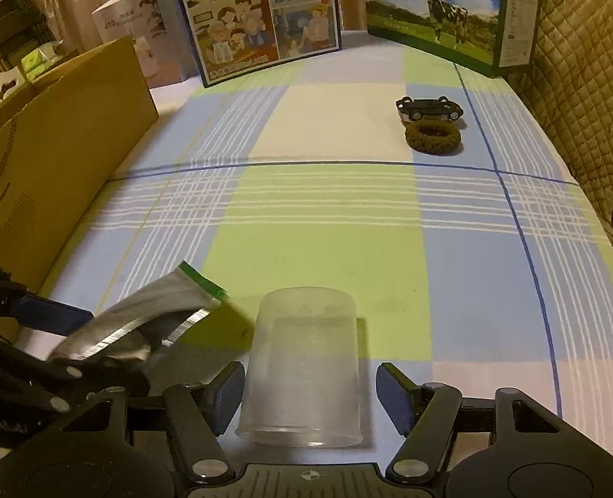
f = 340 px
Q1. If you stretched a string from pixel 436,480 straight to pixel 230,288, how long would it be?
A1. 181 mm

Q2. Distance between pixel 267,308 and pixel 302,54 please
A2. 462 mm

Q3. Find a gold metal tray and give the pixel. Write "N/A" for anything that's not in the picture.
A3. N/A

